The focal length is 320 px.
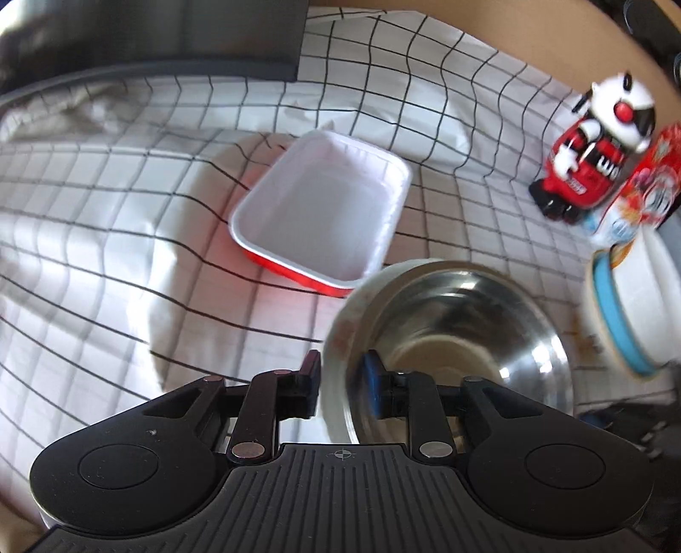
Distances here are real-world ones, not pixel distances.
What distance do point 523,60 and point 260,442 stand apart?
471 mm

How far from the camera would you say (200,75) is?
0.25 meters

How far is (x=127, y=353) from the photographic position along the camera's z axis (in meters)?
0.19

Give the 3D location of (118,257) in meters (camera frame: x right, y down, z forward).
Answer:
(-0.172, -0.017, 0.202)

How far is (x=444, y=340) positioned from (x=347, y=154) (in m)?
0.21

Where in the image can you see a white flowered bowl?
(341, 332)

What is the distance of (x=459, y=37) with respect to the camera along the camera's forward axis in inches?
10.85

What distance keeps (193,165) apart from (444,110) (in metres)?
0.28

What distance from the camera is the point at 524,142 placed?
371mm

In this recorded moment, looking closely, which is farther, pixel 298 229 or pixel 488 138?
pixel 488 138

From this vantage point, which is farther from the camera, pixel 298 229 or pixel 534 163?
pixel 534 163

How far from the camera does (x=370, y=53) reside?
0.31 metres

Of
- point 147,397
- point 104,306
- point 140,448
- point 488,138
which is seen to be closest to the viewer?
point 140,448

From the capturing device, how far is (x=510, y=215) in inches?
14.13

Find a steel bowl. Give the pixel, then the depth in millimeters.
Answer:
[464, 315], 204 millimeters

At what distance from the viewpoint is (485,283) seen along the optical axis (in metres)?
0.19

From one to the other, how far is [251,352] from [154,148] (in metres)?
0.20

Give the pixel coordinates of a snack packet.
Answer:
(647, 183)

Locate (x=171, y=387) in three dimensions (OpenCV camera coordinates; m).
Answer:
(-0.114, 0.072, 0.182)

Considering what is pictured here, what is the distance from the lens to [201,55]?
0.23 m
